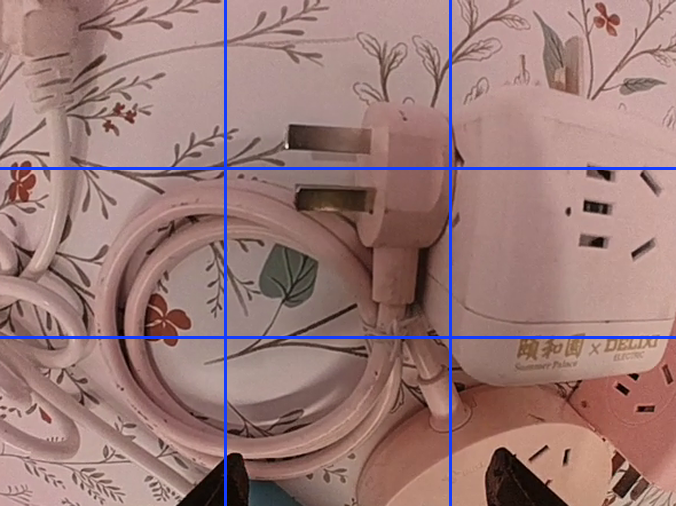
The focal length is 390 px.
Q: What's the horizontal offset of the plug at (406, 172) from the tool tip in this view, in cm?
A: 0.8 centimeters right
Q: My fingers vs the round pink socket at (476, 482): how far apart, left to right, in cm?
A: 3.5 centimeters right
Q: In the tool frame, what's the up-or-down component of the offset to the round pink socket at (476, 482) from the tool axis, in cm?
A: 2.0 centimeters down
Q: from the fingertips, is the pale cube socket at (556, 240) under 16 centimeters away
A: yes
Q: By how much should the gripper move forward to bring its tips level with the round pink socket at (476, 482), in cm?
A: approximately 0.8 centimeters
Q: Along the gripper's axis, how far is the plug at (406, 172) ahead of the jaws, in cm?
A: approximately 1.6 centimeters
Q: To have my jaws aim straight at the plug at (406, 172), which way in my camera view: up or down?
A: up
